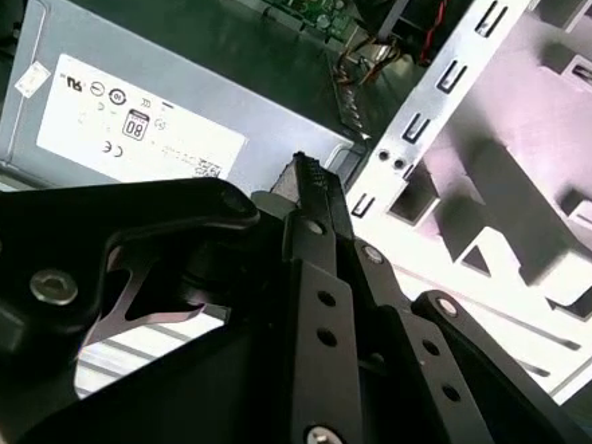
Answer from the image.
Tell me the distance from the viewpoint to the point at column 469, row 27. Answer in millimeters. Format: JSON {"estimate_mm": 179}
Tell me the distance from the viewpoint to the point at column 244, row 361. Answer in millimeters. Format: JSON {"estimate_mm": 82}
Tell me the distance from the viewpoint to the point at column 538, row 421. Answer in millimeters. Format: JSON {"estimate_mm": 94}
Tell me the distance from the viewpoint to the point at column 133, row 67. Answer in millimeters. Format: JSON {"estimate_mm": 200}
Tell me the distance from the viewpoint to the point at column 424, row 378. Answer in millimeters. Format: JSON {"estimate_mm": 84}
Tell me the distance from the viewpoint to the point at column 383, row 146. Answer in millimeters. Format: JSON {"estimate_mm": 203}
